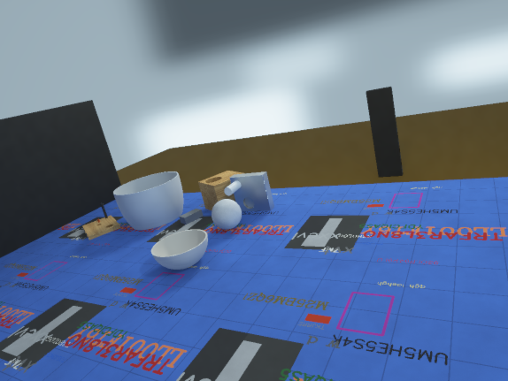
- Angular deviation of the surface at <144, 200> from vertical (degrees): 2 degrees
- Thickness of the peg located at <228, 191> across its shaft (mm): 20mm
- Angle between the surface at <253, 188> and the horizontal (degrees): 90 degrees
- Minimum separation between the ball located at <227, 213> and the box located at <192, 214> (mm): 103mm
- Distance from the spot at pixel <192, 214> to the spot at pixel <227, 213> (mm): 165mm
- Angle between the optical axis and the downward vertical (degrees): 73 degrees
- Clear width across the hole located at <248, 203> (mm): 30mm
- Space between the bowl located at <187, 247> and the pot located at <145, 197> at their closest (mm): 189mm
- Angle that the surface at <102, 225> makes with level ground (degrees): 2 degrees
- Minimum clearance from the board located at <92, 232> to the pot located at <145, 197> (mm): 27mm
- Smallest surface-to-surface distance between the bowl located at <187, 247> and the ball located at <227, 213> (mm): 62mm
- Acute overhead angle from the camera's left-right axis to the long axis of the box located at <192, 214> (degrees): 41 degrees
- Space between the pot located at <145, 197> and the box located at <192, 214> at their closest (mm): 33mm
